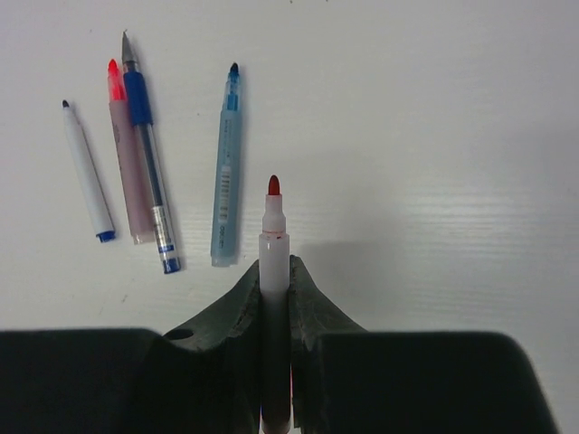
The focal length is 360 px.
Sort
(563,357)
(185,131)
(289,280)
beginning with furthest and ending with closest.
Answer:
(185,131)
(563,357)
(289,280)

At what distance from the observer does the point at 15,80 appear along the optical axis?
21.8 centimetres

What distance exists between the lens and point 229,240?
0.185 meters

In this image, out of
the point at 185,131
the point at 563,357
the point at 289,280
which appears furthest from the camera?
the point at 185,131

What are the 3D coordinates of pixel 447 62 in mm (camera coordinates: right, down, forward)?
(72, -72, 162)

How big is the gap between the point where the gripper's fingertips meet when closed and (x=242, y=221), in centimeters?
4.6

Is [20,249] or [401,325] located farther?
[20,249]

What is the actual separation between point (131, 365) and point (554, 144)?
0.598 feet

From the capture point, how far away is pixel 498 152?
0.158 m

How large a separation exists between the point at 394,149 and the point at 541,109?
0.209ft

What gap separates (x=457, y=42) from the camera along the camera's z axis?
0.161m

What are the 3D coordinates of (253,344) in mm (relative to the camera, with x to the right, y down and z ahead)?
(-10, 32, 93)

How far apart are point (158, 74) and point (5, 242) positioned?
0.475 ft

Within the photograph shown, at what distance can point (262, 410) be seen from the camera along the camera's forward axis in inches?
4.12

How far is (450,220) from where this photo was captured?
0.163 m

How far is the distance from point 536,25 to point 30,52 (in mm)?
273

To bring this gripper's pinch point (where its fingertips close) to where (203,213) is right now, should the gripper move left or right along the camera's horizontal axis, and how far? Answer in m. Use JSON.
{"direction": "left", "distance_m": 0.042}

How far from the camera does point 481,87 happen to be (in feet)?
0.522

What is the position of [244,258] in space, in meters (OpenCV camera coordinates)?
(-0.024, 0.020, 0.186)

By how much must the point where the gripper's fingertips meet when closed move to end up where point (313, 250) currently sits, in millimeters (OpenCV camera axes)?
(16, -4, 29)

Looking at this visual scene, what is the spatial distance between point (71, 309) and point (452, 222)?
218mm

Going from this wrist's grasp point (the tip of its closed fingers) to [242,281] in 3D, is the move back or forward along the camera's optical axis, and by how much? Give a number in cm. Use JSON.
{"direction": "back", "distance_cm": 3.7}

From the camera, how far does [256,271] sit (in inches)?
4.79

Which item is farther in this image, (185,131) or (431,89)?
(185,131)

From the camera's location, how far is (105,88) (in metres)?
0.204

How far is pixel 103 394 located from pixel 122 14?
22.9cm
